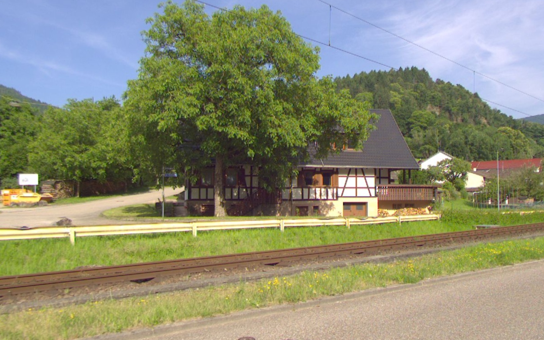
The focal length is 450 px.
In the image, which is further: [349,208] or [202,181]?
[349,208]

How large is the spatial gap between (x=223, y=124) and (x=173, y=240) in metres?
9.75

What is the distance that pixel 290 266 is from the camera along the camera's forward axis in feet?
32.6

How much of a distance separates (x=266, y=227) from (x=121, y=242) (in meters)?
6.00

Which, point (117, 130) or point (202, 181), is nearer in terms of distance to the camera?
point (117, 130)

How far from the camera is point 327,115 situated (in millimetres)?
26167

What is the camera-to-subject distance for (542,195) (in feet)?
223

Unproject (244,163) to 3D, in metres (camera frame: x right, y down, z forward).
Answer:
(-2.03, -0.47, 33.33)

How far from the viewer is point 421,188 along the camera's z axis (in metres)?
37.1

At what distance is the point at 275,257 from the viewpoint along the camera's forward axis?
10.5 m

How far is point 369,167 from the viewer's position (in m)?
36.3

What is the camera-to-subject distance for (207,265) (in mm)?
9299

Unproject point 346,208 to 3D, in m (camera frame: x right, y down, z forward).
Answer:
(5.97, 3.00, 35.98)

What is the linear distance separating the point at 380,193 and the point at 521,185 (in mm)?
40771

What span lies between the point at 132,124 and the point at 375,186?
66.9 feet

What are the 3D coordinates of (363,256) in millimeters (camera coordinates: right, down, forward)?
(2322, 2116, 11443)

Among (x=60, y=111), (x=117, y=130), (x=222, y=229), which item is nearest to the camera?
(x=222, y=229)

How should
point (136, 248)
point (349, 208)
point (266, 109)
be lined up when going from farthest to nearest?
point (349, 208)
point (266, 109)
point (136, 248)

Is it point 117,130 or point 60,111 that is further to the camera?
point 60,111

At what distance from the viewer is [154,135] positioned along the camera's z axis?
24.7 m

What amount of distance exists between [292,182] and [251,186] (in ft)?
10.4

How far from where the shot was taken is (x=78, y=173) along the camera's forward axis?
1823 inches

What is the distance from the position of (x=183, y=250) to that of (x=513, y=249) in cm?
918
